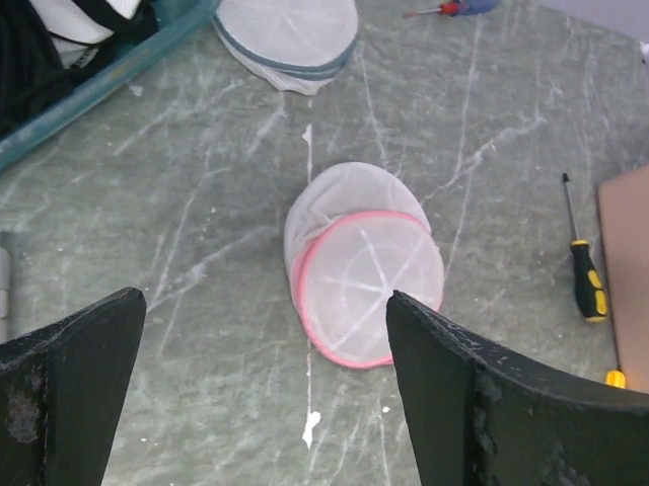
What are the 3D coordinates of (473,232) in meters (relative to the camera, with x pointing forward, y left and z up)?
(0.544, -0.176, 0.013)

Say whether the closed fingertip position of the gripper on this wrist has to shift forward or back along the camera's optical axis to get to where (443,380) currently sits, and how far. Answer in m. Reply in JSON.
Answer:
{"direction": "back", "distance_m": 0.049}

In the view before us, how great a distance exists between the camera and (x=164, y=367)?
365 millimetres

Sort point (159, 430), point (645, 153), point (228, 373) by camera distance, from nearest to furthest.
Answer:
point (159, 430) → point (228, 373) → point (645, 153)

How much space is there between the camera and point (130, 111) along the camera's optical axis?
15.52 inches

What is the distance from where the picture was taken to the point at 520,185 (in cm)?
59.5

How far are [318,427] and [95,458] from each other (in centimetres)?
33.5

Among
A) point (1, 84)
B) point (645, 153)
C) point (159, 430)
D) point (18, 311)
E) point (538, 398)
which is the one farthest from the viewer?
point (645, 153)

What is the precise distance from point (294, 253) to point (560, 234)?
15.51 inches

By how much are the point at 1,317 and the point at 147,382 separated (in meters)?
0.123

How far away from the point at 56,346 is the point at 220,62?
41.7 centimetres

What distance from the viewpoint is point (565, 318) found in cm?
58.1

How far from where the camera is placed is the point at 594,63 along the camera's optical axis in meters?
0.719

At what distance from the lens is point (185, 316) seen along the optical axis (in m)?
0.381

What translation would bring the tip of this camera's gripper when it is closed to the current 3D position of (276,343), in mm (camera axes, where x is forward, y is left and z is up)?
(265, 26, -77)

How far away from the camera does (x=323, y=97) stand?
49.1 centimetres

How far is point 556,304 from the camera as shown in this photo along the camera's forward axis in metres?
0.579

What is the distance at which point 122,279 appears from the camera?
36.4cm

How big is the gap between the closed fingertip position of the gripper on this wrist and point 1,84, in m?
0.268

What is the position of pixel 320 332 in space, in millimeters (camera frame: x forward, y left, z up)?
(400, 4, -82)

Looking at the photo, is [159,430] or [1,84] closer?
[1,84]

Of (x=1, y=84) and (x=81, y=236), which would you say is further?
(x=81, y=236)

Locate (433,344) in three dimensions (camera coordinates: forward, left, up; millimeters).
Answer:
(105, -25, -24)

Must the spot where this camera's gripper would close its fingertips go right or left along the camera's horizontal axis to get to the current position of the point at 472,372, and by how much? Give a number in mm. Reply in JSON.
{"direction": "right", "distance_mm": 48}

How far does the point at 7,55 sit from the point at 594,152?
0.726 metres

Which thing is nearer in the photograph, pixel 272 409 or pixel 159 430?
pixel 159 430
